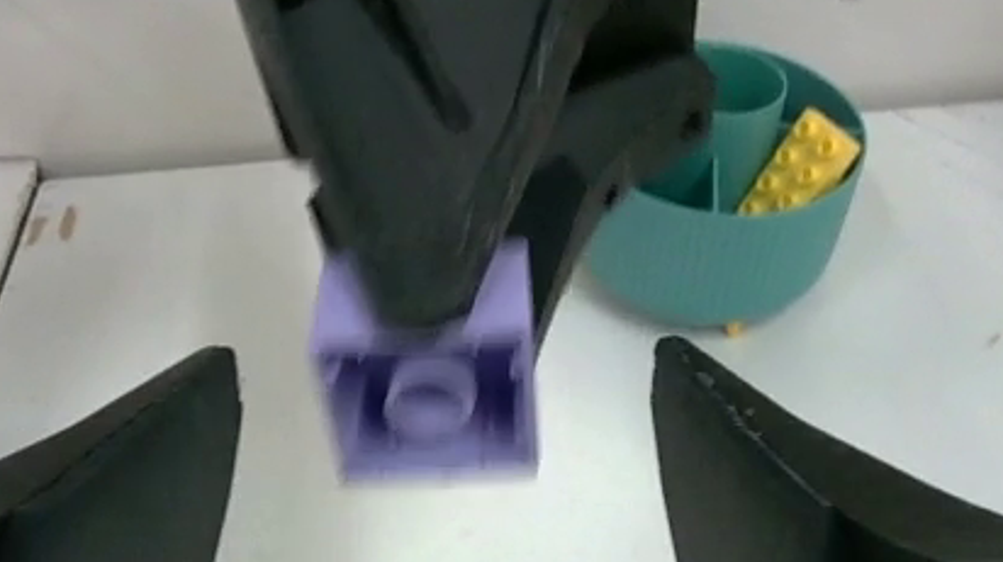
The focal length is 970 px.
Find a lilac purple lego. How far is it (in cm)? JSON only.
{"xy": [429, 405], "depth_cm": 14.7}
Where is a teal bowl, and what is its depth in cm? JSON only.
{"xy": [699, 266], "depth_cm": 46.0}
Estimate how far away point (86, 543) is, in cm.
9.2
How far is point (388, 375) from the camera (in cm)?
14.4
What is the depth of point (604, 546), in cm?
42.0
